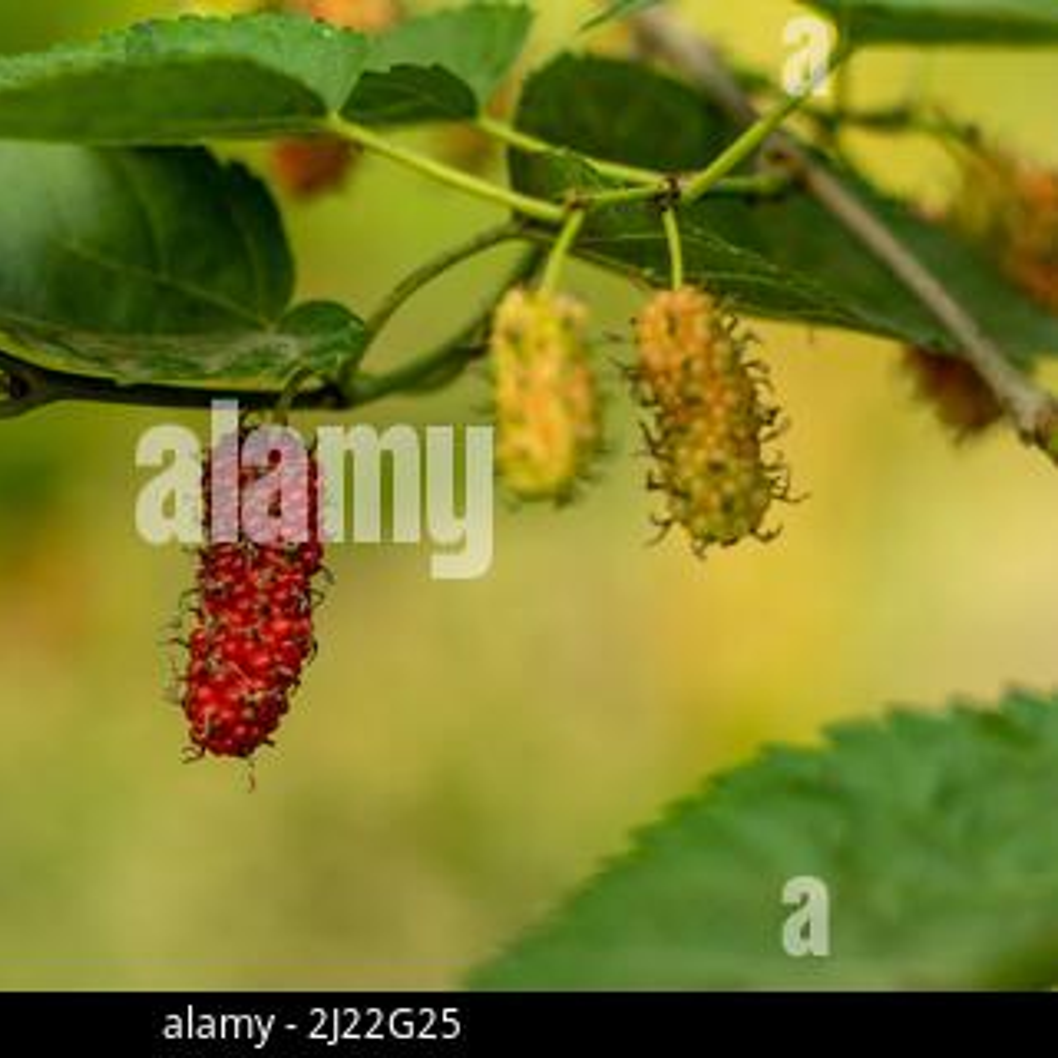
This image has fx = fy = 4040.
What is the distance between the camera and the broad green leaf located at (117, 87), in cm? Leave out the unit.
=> 28.7
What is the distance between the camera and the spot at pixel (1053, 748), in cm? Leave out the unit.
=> 29.2
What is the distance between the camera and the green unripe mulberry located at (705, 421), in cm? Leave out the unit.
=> 31.1
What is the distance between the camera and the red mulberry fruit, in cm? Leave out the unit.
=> 32.3
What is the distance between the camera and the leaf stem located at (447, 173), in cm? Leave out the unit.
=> 31.7
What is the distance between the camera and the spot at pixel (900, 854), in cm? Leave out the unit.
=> 27.7
